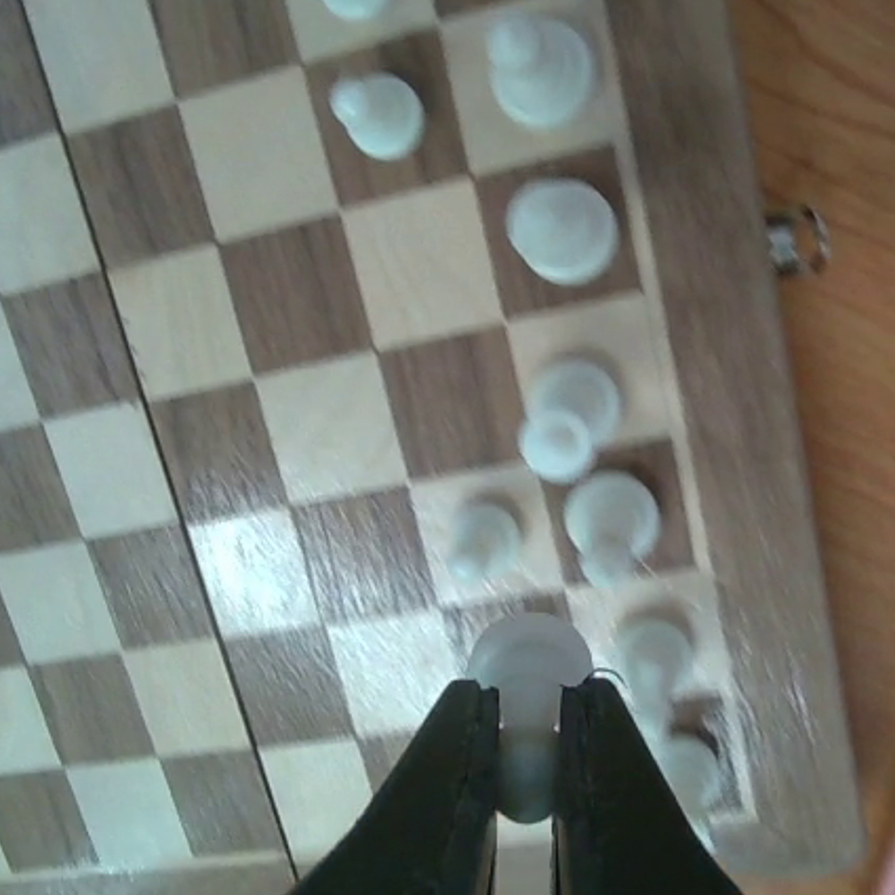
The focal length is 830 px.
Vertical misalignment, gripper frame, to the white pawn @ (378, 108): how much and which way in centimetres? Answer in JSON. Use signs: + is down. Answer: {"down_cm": -5.9}
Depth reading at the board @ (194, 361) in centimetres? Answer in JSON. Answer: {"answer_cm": 18.8}
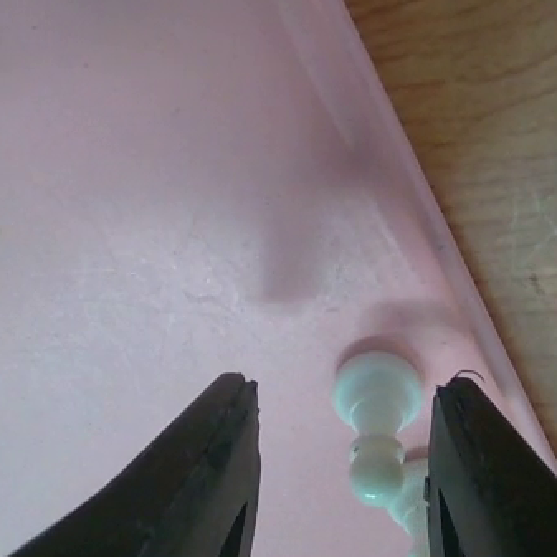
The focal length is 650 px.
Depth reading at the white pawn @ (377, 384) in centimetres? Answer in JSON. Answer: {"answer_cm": 10.8}
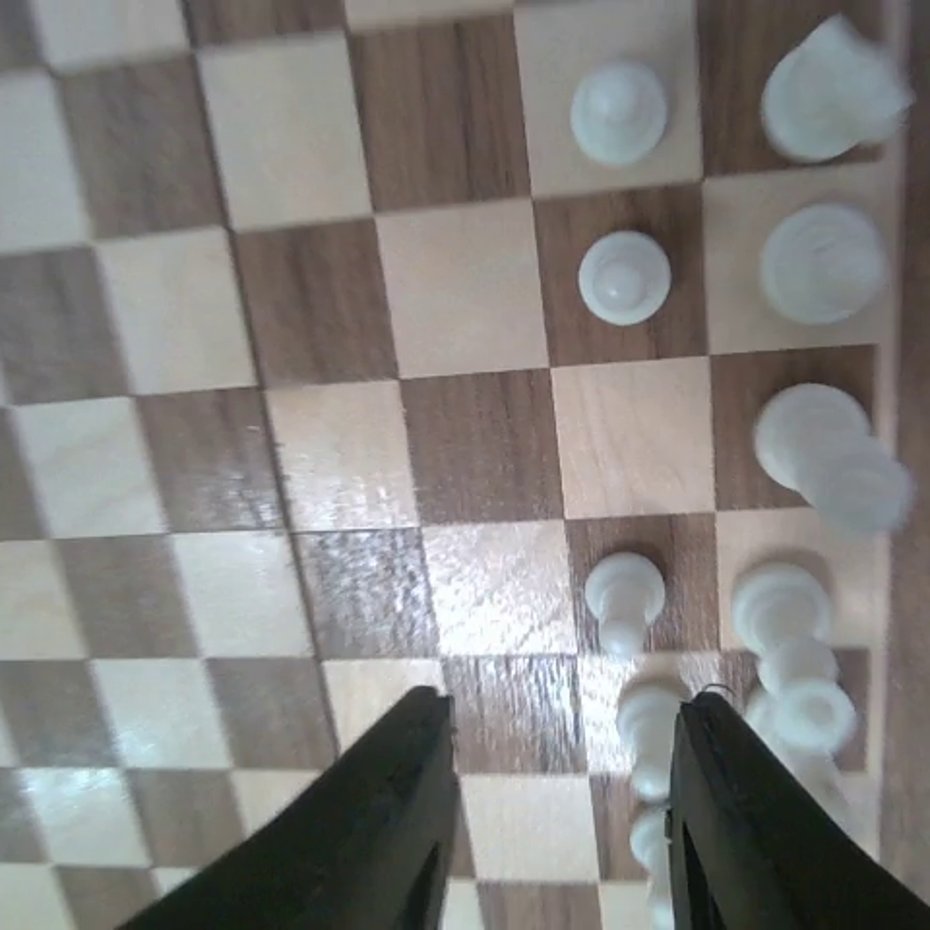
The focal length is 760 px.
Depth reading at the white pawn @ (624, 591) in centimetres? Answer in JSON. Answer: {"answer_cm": 15.0}
